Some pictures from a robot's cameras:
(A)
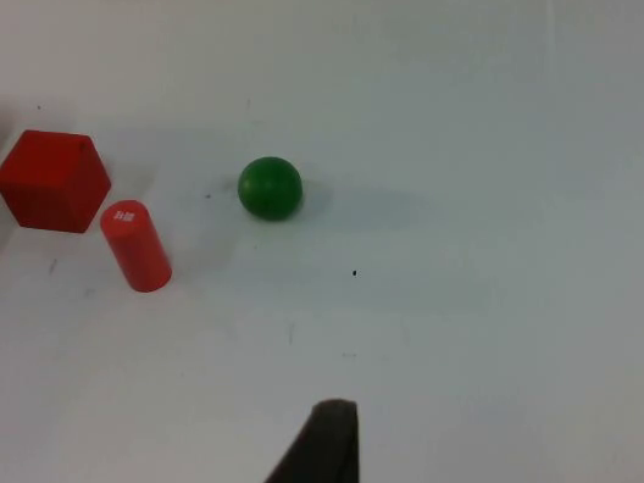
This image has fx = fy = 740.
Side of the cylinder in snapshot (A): left.
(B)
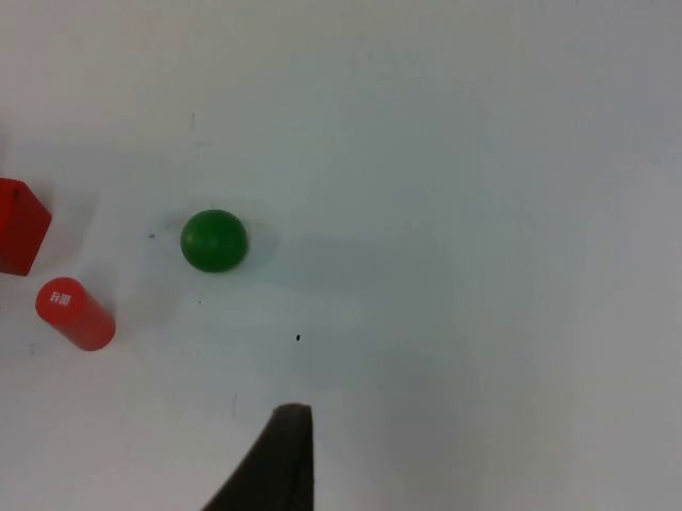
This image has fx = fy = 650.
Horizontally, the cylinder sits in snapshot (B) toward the left.
